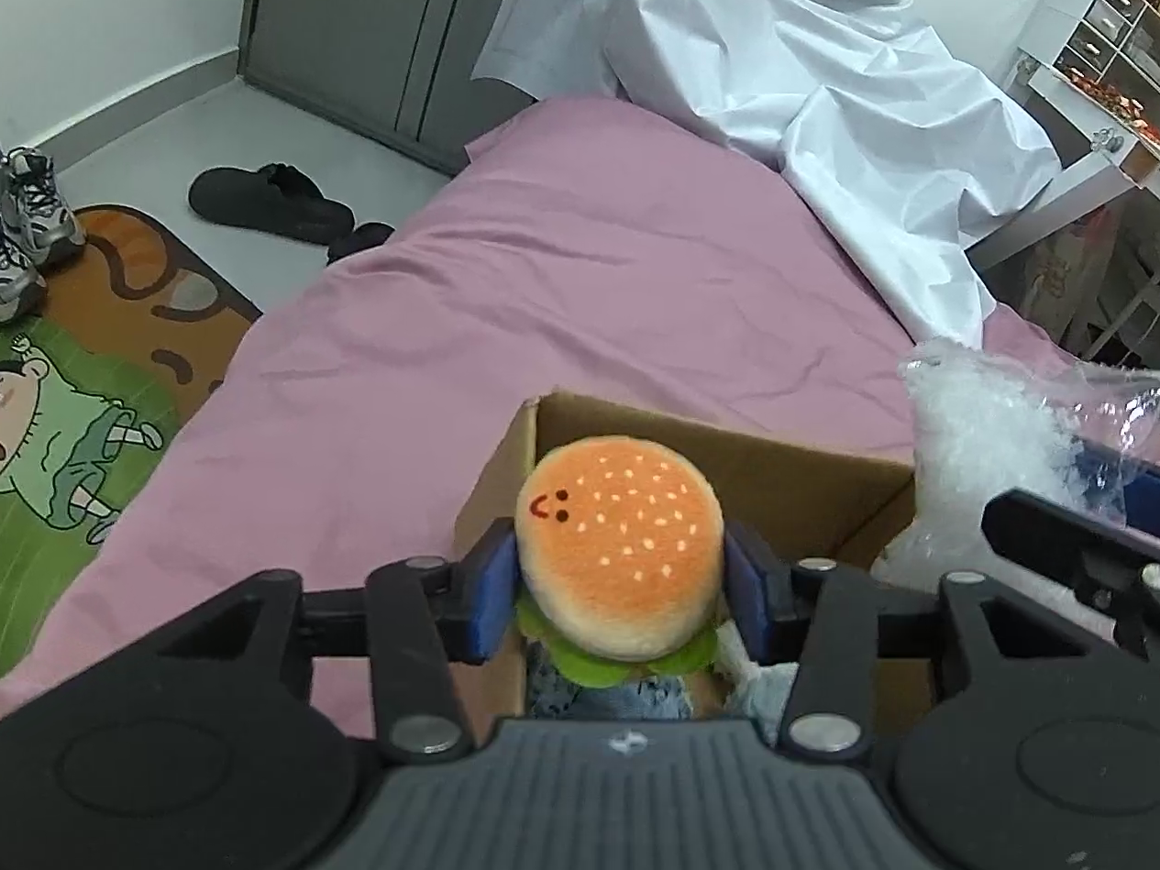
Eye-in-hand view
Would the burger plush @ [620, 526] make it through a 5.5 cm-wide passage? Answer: yes
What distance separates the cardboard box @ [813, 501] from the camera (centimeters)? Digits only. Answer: 25.1
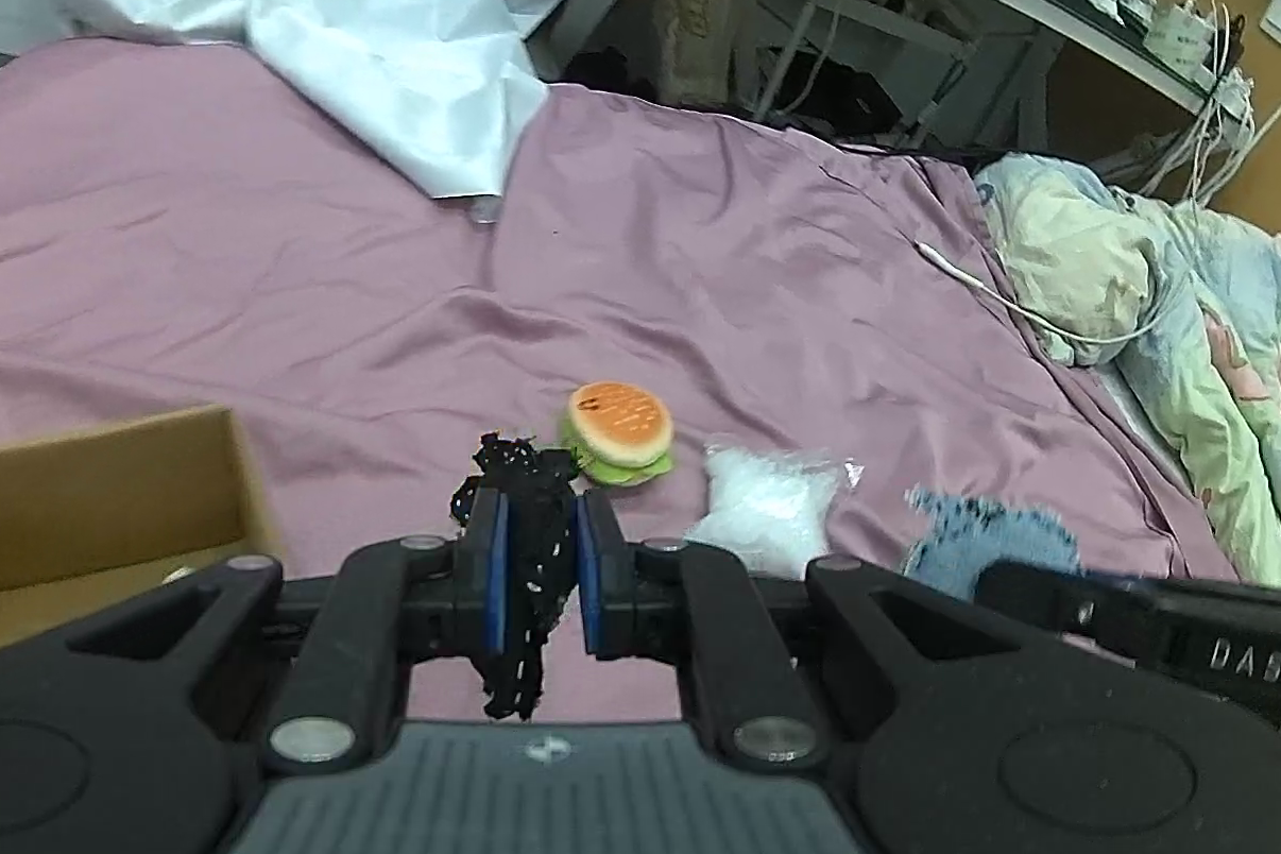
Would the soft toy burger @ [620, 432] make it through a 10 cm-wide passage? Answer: yes
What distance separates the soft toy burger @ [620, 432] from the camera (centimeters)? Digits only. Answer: 36.5
